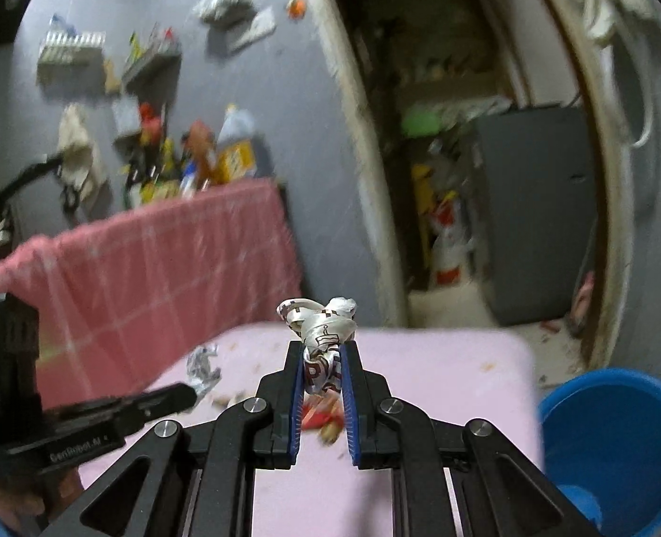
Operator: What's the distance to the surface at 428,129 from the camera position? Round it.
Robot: 61 in
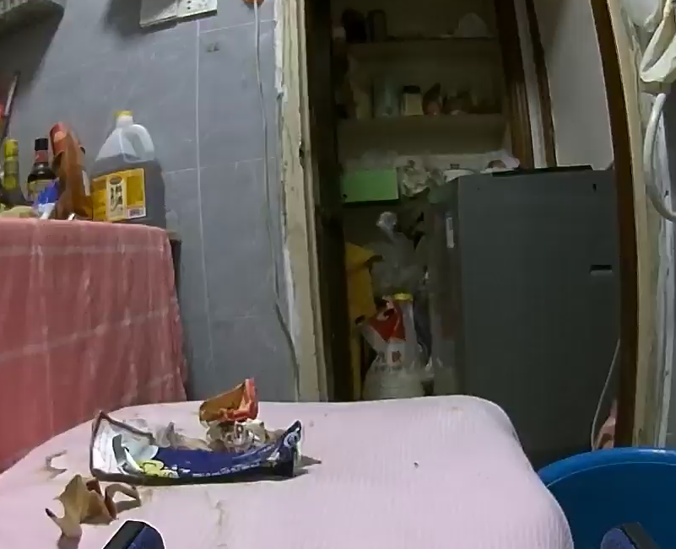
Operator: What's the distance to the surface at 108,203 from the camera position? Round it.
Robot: 36 in
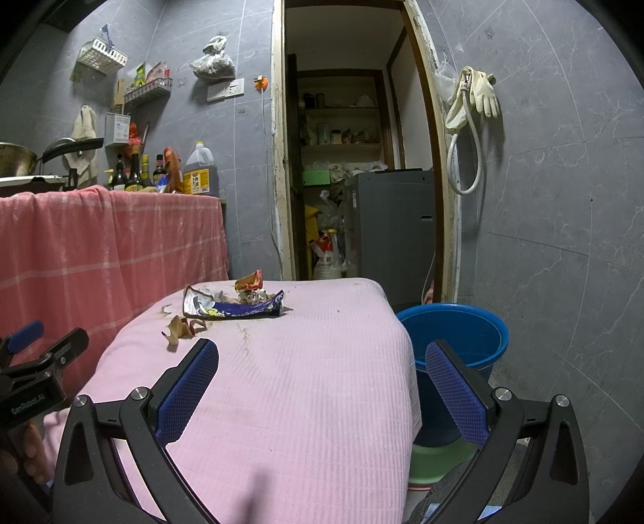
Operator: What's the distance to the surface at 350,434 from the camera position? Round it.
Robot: 7 in
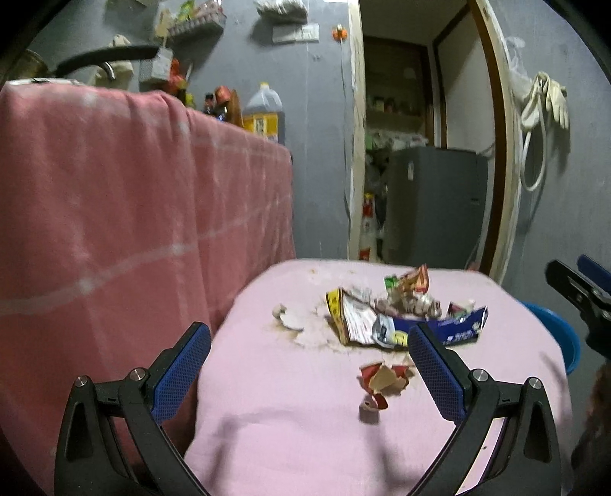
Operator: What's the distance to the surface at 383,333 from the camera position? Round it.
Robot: 8 in
